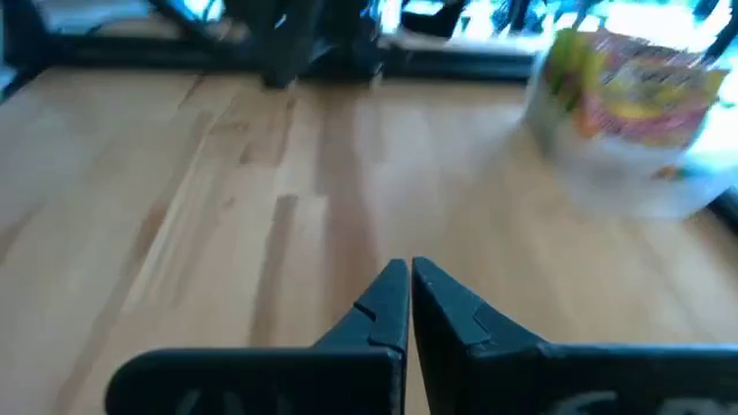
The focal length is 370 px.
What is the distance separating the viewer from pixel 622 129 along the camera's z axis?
13.48 inches

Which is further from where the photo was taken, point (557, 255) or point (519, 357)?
point (557, 255)

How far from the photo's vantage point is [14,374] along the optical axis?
21.6 cm

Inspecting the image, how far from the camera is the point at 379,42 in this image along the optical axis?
49.7 cm

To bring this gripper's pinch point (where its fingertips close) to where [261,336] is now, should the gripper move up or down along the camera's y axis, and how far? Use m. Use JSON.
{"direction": "down", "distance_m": 0.064}

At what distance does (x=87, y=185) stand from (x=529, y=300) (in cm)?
38.5

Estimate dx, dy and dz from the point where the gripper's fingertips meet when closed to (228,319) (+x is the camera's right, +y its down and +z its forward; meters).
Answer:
(-0.109, 0.055, 0.140)

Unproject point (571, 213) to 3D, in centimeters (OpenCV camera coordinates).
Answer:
(18.0, 0.4, 34.3)

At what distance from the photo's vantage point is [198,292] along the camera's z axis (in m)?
0.262

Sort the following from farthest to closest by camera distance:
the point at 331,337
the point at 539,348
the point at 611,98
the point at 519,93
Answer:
the point at 519,93 → the point at 611,98 → the point at 331,337 → the point at 539,348

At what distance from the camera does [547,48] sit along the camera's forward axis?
405 millimetres

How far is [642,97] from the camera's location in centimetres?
33.8

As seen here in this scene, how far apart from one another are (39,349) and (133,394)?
10.70 inches

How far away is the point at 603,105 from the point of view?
339mm

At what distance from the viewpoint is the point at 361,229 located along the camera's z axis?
313mm

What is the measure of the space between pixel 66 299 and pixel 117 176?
129 mm

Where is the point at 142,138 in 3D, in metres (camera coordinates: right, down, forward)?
(-0.240, -0.072, 0.381)

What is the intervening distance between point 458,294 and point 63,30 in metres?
0.627

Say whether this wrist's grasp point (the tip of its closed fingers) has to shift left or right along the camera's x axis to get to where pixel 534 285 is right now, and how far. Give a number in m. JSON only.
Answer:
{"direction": "right", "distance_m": 0.110}

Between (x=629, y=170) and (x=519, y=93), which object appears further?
(x=519, y=93)

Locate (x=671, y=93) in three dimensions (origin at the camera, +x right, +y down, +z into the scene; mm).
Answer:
(269, -105, 337)

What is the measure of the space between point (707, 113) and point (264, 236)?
40.8 cm

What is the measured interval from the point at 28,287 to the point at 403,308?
1.008 feet

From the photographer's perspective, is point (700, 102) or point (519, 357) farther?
point (700, 102)

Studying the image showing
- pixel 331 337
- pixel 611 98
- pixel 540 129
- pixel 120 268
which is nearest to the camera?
pixel 331 337

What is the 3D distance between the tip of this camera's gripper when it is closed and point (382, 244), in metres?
0.195

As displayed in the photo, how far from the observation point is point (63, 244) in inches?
11.08
